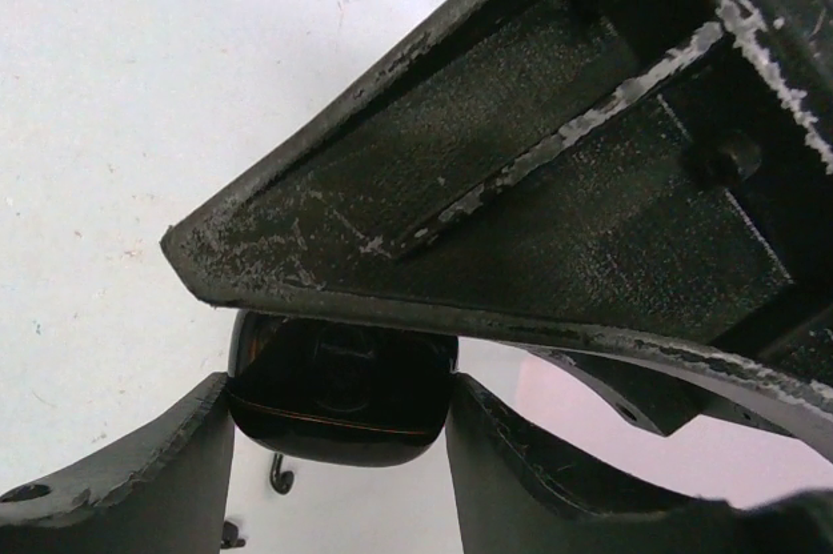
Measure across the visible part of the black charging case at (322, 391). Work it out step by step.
Physical span ≈ 5.0 cm
Endpoints: (230, 380), (447, 407)
Apparent span = √((447 - 230)² + (407 - 380)²) = 219 px
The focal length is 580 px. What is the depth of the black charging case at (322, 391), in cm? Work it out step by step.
Depth = focal length · physical span / apparent span = 580 · 5.0 / 219 = 13.2 cm
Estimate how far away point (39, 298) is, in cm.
26.6
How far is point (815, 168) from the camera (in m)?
0.07
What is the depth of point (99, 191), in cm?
27.7
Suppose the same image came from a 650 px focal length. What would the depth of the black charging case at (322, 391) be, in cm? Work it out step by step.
Depth = focal length · physical span / apparent span = 650 · 5.0 / 219 = 14.8 cm
